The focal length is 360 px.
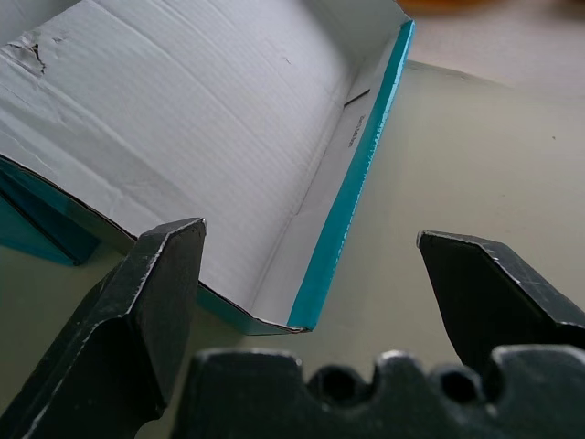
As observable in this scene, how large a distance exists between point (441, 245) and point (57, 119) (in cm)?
14.3

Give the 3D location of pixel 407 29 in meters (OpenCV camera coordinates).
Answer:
(0.079, -0.128, 0.243)

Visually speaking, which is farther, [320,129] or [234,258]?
[320,129]

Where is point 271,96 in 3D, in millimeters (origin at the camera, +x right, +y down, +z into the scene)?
(-11, -74, 221)

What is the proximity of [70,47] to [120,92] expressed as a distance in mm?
25

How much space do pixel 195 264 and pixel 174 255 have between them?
16 millimetres

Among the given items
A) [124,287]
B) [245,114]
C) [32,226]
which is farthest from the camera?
[245,114]

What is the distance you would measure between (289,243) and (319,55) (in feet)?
0.502

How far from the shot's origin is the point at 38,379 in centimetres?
5.2

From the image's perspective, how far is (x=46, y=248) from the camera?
0.148 m

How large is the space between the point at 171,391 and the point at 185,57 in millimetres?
171

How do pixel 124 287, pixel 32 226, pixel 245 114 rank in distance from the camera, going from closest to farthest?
pixel 124 287
pixel 32 226
pixel 245 114

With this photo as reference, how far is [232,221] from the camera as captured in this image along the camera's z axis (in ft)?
0.593

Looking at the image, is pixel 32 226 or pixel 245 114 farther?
pixel 245 114

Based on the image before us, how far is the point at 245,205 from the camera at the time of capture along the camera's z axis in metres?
0.188

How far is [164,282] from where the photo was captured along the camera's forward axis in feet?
0.225

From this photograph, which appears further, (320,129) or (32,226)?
(320,129)

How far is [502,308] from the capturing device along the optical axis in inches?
2.65

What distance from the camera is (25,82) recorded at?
134 mm

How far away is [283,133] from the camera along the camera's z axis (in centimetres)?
21.9

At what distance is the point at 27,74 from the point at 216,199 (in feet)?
0.292

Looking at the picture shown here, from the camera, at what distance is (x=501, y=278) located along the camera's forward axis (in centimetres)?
6.7

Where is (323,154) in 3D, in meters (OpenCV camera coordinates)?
(0.021, -0.041, 0.231)
